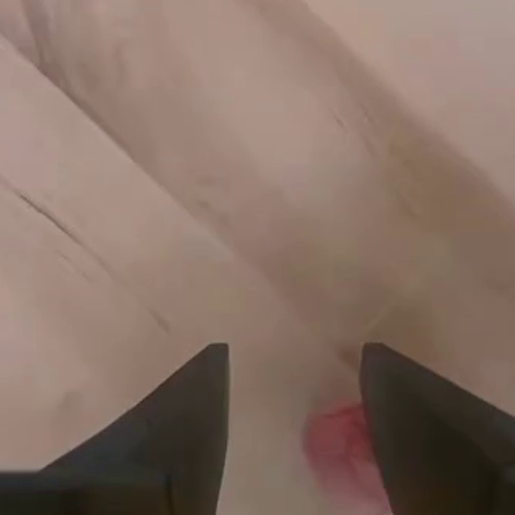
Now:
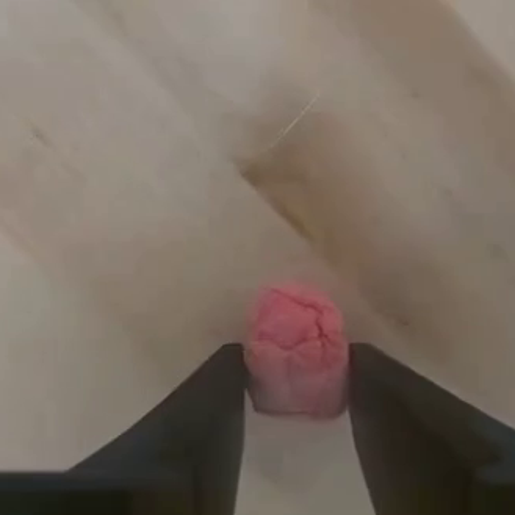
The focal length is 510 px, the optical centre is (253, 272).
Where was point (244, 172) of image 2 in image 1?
[340, 354]
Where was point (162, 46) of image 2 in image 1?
[265, 249]
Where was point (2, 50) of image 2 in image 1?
[128, 253]
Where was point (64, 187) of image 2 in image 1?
[180, 365]
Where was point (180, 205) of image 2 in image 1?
[282, 382]
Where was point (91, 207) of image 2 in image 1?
hidden
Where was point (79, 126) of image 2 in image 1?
[193, 314]
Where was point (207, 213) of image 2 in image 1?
[306, 389]
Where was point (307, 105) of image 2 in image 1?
[394, 298]
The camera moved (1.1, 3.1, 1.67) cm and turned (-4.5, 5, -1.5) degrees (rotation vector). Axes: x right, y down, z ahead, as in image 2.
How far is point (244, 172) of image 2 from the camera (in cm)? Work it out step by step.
Same point in image 1: (340, 354)
Lens distortion: small
Corrected for the turn = (340, 354) rotated by (4.5, -5, 1.5) degrees = (293, 314)
Shift in y = 314 - 172 = 142 px
Pixels from centre = 314 - 272 = 42 px
Depth = (focal length × move down - pixels from centre × move ahead) / shift = (510 × 3.1 - 42 × 1.67) / 142 = (1581 - 70.14) / 142 = 1510.86 / 142 = 10.6 cm
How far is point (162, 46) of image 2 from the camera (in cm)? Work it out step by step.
Same point in image 1: (265, 249)
Lens distortion: small
Corrected for the turn = (265, 249) rotated by (4.5, -5, 1.5) degrees = (221, 208)
Shift in y = 208 - 46 = 162 px
Pixels from centre = 208 - 272 = -64 px
Depth = (focal length × move down - pixels from centre × move ahead) / shift = (510 × 3.1 - (-64) × 1.67) / 162 = (1581 - (-106.88)) / 162 = 1687.88 / 162 = 10.4 cm
